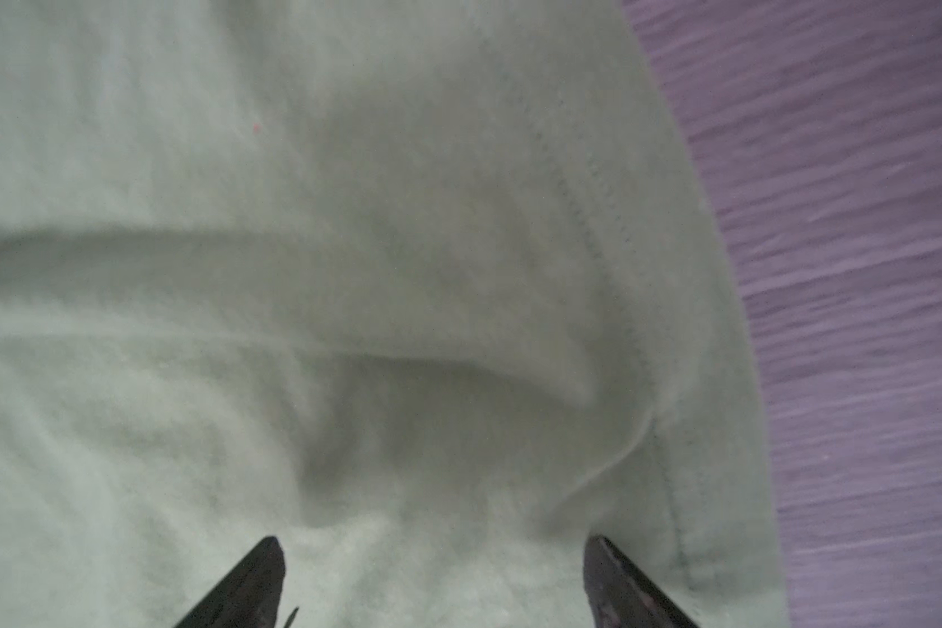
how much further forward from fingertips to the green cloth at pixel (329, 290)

About 2 cm along the axis.

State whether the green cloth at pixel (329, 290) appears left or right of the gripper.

Looks like left.

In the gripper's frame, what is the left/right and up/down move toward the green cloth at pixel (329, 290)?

It's 2 cm to the left and 6 cm up in the gripper's frame.

